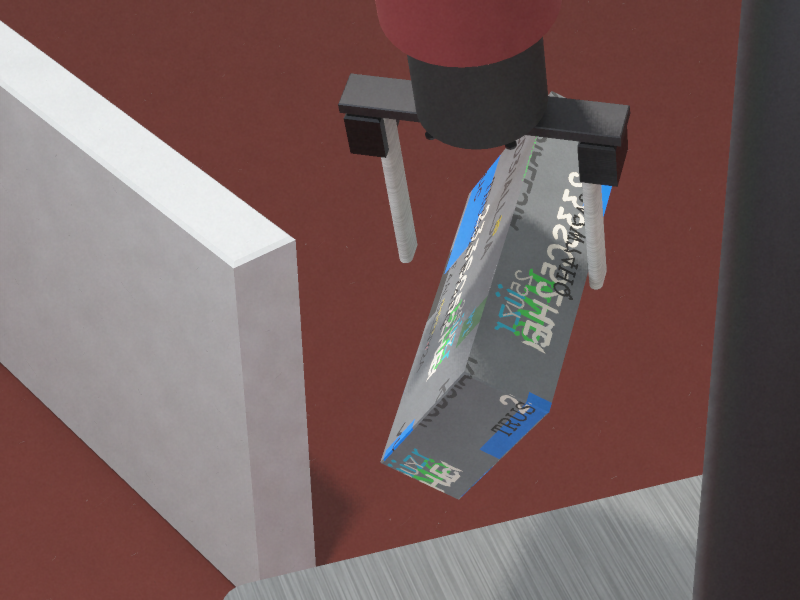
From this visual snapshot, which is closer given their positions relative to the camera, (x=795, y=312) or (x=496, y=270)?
(x=795, y=312)

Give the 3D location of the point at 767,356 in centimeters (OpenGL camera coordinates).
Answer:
(7.8, -1.2, -43.9)

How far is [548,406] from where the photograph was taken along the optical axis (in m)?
0.88

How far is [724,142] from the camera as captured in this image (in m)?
2.77

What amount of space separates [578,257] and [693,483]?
30.0 centimetres

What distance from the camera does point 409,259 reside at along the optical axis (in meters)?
0.95

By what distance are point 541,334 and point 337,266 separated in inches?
66.00

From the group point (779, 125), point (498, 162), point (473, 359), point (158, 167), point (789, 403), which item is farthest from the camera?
point (158, 167)

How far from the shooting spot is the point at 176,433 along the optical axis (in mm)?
2078

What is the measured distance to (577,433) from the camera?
230.0 centimetres

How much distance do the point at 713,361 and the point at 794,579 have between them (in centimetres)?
5.3

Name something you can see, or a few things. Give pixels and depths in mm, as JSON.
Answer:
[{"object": "box", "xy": [496, 319], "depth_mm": 889}]

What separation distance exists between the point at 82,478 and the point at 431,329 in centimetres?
134.5

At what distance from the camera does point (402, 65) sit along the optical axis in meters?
2.96

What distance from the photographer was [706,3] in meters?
3.08

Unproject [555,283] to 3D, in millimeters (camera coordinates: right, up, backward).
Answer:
(69, 7, -912)

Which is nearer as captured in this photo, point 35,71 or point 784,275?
point 784,275

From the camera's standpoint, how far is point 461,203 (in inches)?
105.15
